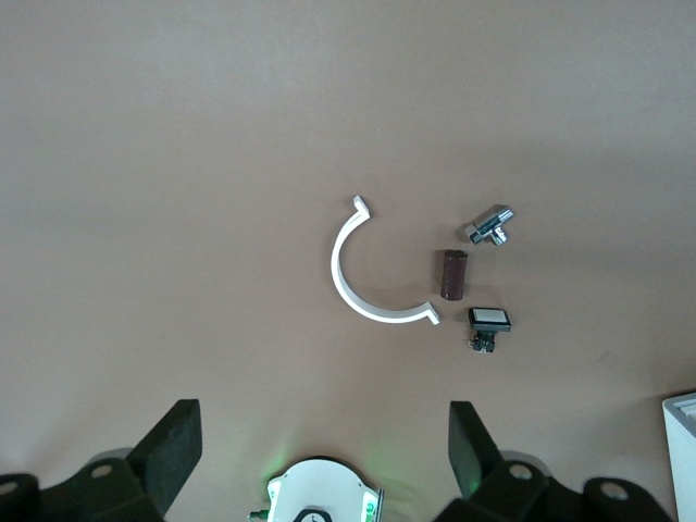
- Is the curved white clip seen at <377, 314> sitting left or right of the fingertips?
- I'd say right.
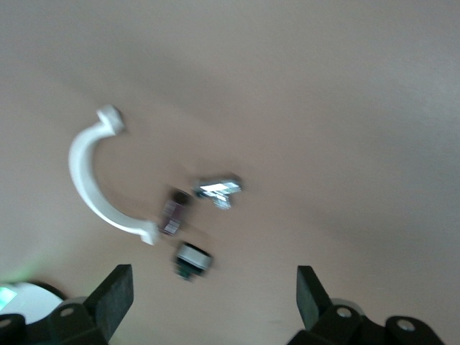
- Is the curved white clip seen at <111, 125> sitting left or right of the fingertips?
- I'd say left.
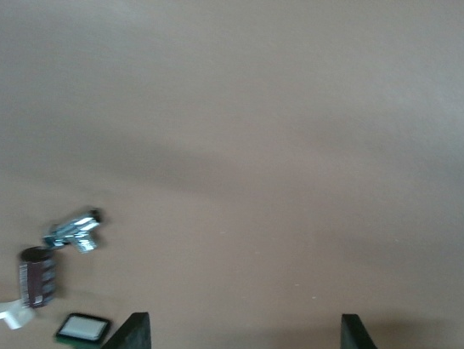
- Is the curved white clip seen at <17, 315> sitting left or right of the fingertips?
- I'd say left.
